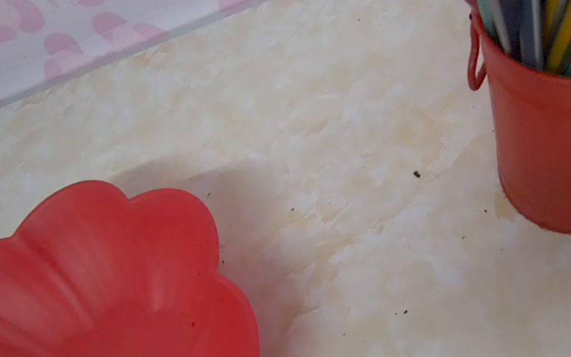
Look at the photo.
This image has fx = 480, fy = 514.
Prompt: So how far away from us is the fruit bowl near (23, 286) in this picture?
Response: About 35.3cm

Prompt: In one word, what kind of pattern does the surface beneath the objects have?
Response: Marbled

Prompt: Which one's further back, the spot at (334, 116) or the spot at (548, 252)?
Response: The spot at (334, 116)

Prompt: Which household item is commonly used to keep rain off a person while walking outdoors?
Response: An umbrella

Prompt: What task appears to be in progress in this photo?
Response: No particular task is evident, as the view shows only stationary items on a surface.

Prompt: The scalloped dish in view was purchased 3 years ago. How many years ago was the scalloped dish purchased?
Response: The scalloped dish was purchased 3 years ago.

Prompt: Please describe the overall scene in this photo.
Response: A red bowl with a scalloped, petal-like edge is partly visible at the lower left, and a red bucket holding several slender items stands at the upper right. Both are on a cream, marble-patterned surface scattered with small dark specks. A pale area with a pink pattern appears in the upper left corner.

